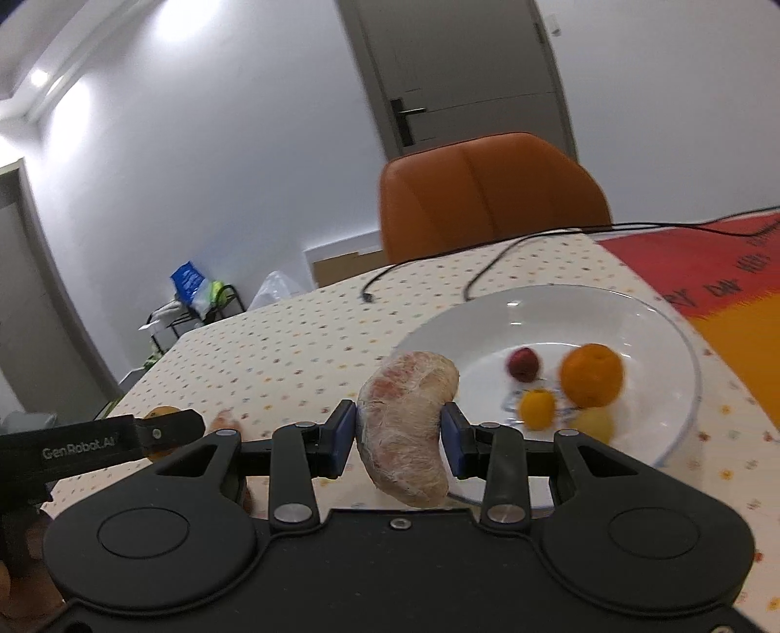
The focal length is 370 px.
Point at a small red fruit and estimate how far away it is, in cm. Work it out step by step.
Pixel: (524, 365)
Opposite edges: (517, 379), (532, 349)
Span in pixels = √((532 − 517)² + (379 − 349)²) = 34 px
Physical span ≈ 2.2 cm
Depth = focal length × physical span ÷ span in pixels = 370 × 2.2 ÷ 34 = 23.9 cm
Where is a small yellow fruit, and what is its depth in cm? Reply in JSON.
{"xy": [537, 405], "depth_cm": 19.5}
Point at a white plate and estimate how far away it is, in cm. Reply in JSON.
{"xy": [551, 319], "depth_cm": 27.2}
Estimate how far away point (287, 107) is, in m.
1.413
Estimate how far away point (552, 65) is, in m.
1.235
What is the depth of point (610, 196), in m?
1.260
